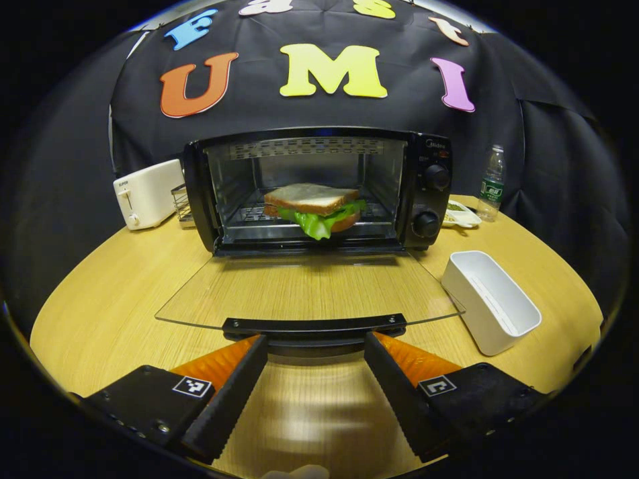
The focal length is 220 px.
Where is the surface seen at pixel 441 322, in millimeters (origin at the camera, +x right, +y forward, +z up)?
(134, 192, -102)

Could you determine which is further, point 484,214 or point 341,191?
point 484,214

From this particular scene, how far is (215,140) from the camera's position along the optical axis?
199 mm

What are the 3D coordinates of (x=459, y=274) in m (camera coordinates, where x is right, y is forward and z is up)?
(0.157, 0.201, -0.043)

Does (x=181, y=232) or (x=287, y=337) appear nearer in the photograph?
(x=287, y=337)

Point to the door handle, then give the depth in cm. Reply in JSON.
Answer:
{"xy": [314, 326], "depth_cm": 15.1}

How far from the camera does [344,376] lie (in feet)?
0.493

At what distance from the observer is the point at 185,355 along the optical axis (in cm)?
15.6

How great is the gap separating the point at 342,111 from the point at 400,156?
0.440 m

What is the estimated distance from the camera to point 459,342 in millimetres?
162

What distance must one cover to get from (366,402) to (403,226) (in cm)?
24.2

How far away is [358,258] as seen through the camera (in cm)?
30.5

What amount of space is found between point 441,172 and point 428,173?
18 mm

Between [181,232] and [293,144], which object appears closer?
[293,144]

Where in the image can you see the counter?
[112, 293]

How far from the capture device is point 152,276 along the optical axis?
261 mm

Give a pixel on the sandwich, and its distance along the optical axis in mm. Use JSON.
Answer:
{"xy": [313, 207], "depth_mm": 252}

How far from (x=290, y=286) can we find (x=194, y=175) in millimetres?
199

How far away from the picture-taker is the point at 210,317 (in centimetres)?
20.7

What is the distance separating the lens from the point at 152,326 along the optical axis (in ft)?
0.593
